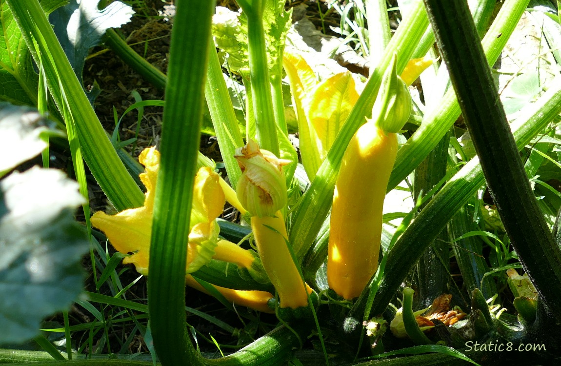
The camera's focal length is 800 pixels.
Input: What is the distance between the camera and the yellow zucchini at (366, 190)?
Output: 23.5 in.
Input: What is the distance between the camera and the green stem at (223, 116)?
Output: 27.0 in.
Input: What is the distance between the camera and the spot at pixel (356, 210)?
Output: 23.8 in.
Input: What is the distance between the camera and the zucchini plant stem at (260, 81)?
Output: 24.5 in.
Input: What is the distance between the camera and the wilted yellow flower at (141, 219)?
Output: 21.8 in.
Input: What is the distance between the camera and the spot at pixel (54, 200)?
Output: 15.0 in.
